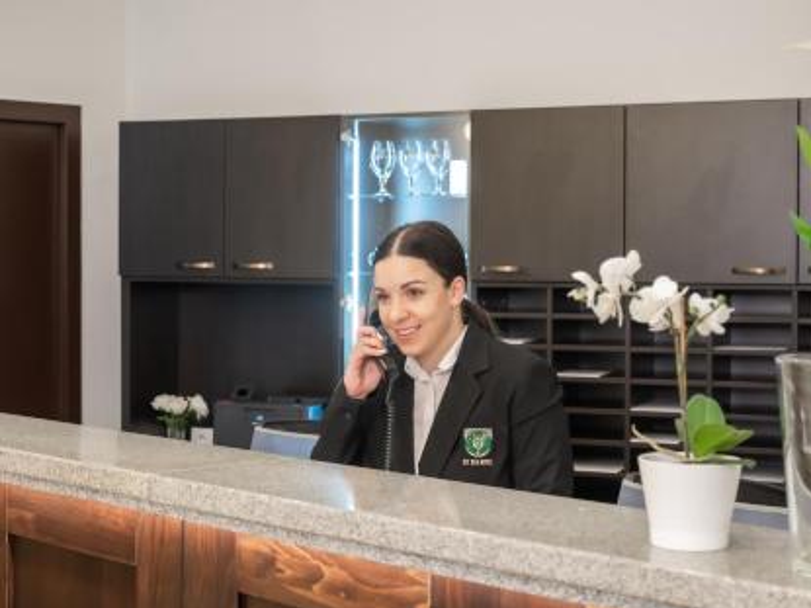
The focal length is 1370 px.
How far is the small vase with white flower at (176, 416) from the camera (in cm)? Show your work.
Opposite edges: (151, 408), (210, 409)
Actual size ≈ 25.1 cm
Apparent size = √((210 - 151)² + (409 - 408)²) = 59 px
Depth = focal length · actual size / apparent size = 1370 · 25.1 / 59 = 582.8 cm
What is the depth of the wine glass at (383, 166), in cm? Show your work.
Opposite edges: (382, 140), (382, 200)
Actual size ≈ 24.3 cm
Apparent size = 200 - 140 = 60 px
Depth = focal length · actual size / apparent size = 1370 · 24.3 / 60 = 554.9 cm
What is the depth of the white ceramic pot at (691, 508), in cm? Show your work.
Opposite edges: (638, 467), (743, 467)
Actual size ≈ 10.2 cm
Apparent size = 743 - 638 = 105 px
Depth = focal length · actual size / apparent size = 1370 · 10.2 / 105 = 133.1 cm
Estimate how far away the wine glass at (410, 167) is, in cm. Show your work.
Opposite edges: (409, 140), (411, 195)
Actual size ≈ 22.5 cm
Apparent size = √((411 - 409)² + (195 - 140)²) = 55 px
Depth = focal length · actual size / apparent size = 1370 · 22.5 / 55 = 560.5 cm
